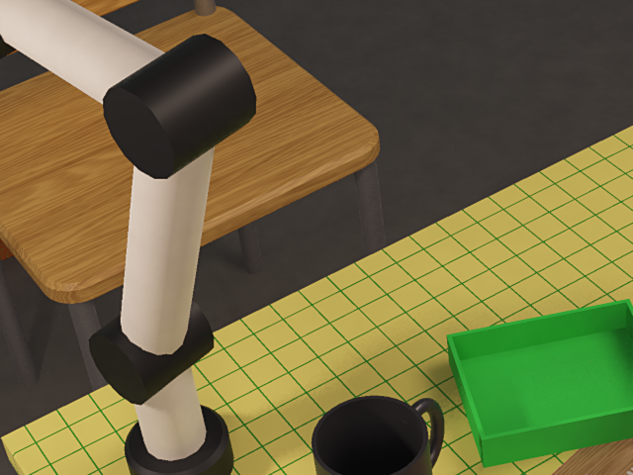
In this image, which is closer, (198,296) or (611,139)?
(611,139)

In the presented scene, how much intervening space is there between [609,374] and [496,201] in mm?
235

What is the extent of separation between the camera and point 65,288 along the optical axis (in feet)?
5.688

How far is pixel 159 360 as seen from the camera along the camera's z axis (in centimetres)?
108.0

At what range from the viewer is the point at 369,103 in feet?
8.936

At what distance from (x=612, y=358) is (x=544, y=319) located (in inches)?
2.37

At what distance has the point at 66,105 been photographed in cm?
199.9

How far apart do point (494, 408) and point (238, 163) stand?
73.3 centimetres

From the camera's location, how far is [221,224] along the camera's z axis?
179.3cm

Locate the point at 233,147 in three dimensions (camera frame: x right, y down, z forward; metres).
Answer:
(-0.098, -0.106, 1.889)

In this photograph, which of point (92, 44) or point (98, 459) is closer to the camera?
point (92, 44)

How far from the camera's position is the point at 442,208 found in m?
2.485

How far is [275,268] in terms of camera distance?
2.421 metres

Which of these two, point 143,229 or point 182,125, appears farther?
point 143,229

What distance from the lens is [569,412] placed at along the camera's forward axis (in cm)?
118.7

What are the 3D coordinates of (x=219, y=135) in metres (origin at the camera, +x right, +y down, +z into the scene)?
(-0.055, -0.058, 0.896)

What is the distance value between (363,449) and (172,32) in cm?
109.7
